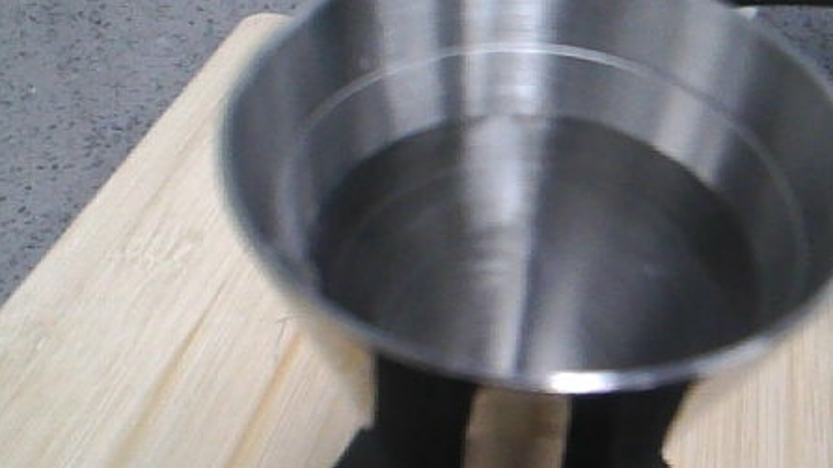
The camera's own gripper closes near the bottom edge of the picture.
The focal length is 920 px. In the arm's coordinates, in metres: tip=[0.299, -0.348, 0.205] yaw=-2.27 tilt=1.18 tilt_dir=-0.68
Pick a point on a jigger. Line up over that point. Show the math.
Jigger: pixel (535, 178)
Where the gripper would land: (499, 458)
Error right in the image ≈ 0.004 m
Error up in the image ≈ 0.003 m
Image right, in the arm's axes = (cos(yaw), sin(yaw)) = (cos(-2.27), sin(-2.27)) = (-0.644, -0.765)
Image up, in the arm's axes = (-sin(yaw), cos(yaw)) = (0.765, -0.644)
Move = error right × image right + error up × image up = 0.004 × (-0.644, -0.765) + 0.003 × (0.765, -0.644) = (0.000, -0.005) m
Goal = tip + move = (0.299, -0.348) + (0.000, -0.005) = (0.299, -0.353) m
Length of the move = √(0.000² + (-0.005)²) = 0.005 m
Lined up already (within 0.02 m)? 0.005 < 0.02, so yes
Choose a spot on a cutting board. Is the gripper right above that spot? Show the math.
Cutting board: pixel (148, 411)
Where the gripper would land: (499, 458)
Error right in the image ≈ -0.078 m
Error up in the image ≈ 0.054 m
Image right, in the arm's axes = (cos(yaw), sin(yaw)) = (cos(-2.27), sin(-2.27)) = (-0.644, -0.765)
Image up, in the arm's axes = (-sin(yaw), cos(yaw)) = (0.765, -0.644)
Move = error right × image right + error up × image up = -0.078 × (-0.644, -0.765) + 0.054 × (0.765, -0.644) = (0.092, 0.025) m
Goal = tip + move = (0.299, -0.348) + (0.092, 0.025) = (0.391, -0.323) m
Length of the move = √(0.092² + 0.025²) = 0.095 m
Lined up (within 0.02 m)? 0.095 ≥ 0.02, so no
